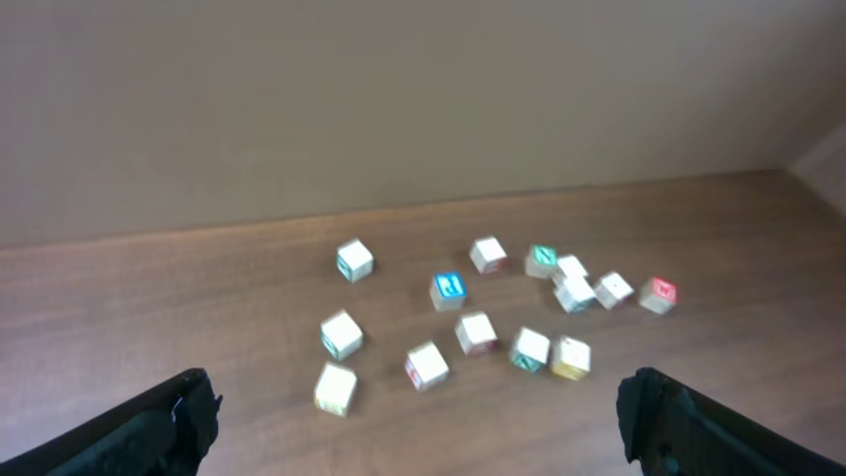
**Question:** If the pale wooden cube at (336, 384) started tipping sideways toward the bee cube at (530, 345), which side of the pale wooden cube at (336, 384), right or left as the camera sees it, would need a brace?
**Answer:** Right

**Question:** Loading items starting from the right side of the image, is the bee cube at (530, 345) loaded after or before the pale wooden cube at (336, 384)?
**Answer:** Before

